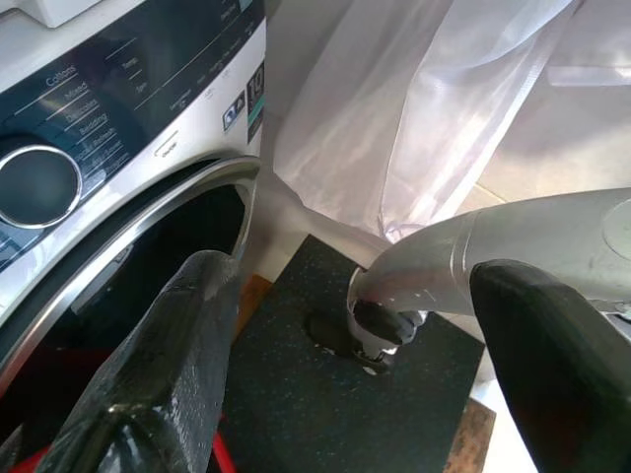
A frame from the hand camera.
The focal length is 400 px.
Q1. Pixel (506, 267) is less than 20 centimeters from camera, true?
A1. yes

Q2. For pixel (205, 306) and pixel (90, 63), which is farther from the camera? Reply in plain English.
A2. Pixel (90, 63).

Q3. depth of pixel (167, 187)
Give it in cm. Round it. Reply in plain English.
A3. Looks like 35 centimeters.

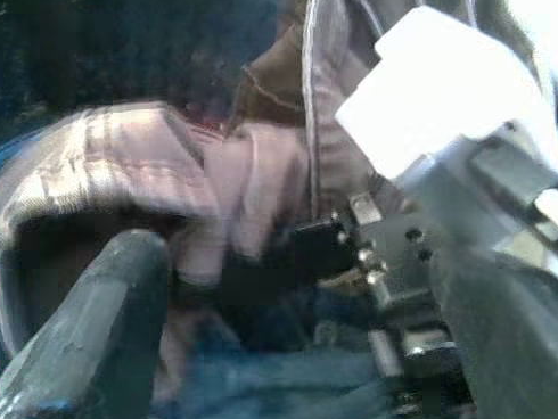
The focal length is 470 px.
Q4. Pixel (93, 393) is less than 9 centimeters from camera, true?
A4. yes

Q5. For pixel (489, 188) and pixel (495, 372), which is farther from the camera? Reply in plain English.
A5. Pixel (489, 188).

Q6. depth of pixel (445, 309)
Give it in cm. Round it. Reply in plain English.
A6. Looks like 10 centimeters.

